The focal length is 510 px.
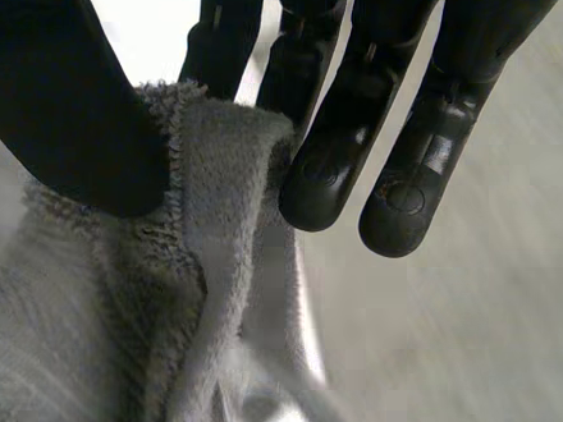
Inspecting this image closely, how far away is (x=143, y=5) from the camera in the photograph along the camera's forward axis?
1.811ft

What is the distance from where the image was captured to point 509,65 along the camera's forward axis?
712mm

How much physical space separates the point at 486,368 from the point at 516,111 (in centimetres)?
33.1

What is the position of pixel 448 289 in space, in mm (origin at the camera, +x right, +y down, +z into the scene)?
(206, 98, 638)

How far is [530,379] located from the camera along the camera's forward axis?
56.5 centimetres

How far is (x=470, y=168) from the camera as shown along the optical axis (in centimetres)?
68.4

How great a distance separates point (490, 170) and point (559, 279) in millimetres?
159

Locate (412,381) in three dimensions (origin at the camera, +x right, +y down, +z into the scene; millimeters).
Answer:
(159, 208, 615)

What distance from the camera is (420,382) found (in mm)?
610

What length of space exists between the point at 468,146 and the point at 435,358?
11.10 inches

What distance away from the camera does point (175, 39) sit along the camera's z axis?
602 millimetres

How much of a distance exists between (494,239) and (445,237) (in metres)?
0.06

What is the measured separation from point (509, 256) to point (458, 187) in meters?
0.11

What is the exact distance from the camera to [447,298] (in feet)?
2.08

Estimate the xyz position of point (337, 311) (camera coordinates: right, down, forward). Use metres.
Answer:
(0.075, 0.137, 0.688)

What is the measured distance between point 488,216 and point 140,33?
464mm

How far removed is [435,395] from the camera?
59.8 centimetres

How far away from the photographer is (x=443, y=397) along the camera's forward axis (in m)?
0.59
